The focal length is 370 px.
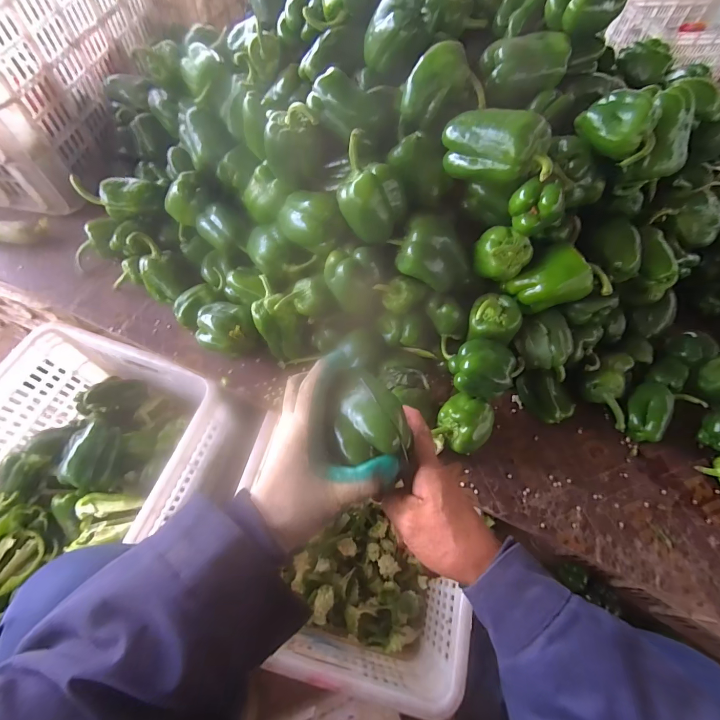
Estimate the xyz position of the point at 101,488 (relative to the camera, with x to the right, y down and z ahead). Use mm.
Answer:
(-443, 221, 629)

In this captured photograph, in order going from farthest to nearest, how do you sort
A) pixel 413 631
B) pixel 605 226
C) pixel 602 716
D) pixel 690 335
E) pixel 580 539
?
pixel 413 631
pixel 690 335
pixel 605 226
pixel 580 539
pixel 602 716

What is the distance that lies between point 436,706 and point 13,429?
31.90 inches

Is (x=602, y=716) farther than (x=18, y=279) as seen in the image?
No

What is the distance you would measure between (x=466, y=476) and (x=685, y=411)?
34.6 centimetres

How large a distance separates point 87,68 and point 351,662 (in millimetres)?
1079

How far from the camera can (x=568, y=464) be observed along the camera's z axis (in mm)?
503

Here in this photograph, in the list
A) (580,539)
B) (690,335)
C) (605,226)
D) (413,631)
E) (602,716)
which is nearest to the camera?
(602,716)

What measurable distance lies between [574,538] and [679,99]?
0.55 m

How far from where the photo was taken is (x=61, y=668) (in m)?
0.23

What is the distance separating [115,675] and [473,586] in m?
0.24

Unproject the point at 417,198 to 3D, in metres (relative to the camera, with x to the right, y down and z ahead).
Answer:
(0.073, -0.204, 0.462)

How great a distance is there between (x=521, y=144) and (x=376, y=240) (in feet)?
0.60

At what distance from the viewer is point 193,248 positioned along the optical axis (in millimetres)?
602

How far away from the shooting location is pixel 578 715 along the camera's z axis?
0.731 ft

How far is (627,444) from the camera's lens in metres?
0.52

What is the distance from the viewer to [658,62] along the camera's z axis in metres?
0.53

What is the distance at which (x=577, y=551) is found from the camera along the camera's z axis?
1.458 ft

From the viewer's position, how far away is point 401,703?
1.482ft

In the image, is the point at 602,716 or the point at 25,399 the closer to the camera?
the point at 602,716

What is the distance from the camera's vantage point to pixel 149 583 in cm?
26.0

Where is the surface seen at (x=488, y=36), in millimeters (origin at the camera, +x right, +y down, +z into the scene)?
(164, -412, 467)
